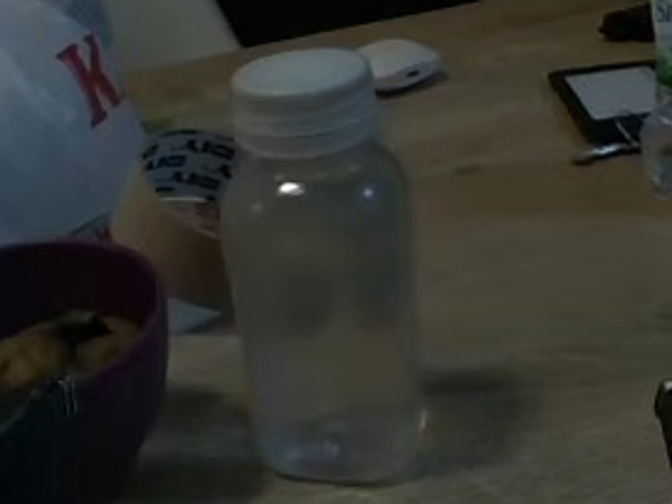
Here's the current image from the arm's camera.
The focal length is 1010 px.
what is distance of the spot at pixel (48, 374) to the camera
298 millimetres
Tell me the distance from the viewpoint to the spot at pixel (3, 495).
84 millimetres
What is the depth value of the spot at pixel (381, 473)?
313 millimetres
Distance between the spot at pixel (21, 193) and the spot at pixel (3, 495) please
347 millimetres
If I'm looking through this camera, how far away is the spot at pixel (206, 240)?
375 millimetres
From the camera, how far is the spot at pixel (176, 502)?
313 millimetres
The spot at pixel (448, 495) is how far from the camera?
305 millimetres
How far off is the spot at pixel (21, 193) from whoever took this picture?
413 millimetres
